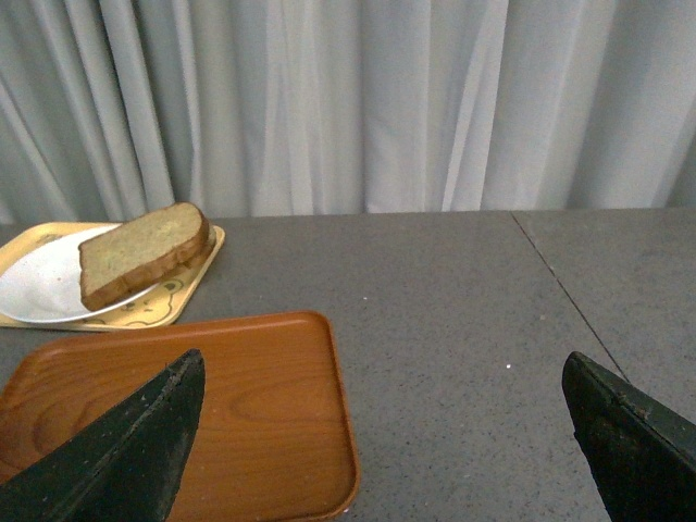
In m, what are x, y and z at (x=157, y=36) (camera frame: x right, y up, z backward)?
(-0.250, 0.300, -0.561)

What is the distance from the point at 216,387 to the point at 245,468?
9.0 centimetres

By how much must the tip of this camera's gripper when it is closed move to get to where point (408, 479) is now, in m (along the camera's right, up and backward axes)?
(0.038, -0.140, -0.228)

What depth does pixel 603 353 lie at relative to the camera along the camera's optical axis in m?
0.44

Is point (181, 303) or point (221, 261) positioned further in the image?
point (221, 261)

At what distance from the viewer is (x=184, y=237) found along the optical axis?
19.50 inches

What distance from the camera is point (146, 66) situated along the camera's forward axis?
0.58 m

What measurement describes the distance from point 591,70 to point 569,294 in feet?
1.08

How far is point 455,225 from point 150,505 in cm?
63.0

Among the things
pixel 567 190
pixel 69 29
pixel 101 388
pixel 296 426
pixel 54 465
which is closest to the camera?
pixel 54 465

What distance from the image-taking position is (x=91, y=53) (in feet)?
1.80

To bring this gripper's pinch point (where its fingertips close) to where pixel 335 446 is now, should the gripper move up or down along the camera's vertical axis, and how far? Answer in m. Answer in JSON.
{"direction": "down", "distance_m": 0.124}

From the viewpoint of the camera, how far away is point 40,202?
2.231ft

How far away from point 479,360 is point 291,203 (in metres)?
0.39

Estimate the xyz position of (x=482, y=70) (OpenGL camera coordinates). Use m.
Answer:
(0.172, 0.252, -0.552)

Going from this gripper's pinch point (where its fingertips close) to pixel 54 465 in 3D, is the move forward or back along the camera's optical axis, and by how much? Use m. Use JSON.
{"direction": "back", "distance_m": 0.036}

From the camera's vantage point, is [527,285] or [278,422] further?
[527,285]

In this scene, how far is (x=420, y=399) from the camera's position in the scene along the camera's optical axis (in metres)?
0.39

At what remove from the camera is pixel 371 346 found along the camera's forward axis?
0.45m

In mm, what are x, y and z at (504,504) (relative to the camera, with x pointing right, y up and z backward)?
(113, -174, -313)

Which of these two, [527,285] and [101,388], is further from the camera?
[527,285]

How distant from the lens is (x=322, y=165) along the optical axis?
65.6cm

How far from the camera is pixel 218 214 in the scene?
0.71 m

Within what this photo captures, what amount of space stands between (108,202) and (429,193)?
502 millimetres

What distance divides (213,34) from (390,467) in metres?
0.55

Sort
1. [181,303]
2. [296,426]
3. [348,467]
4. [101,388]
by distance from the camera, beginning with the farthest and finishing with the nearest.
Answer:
[181,303] → [101,388] → [296,426] → [348,467]

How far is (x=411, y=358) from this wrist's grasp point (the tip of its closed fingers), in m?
0.34
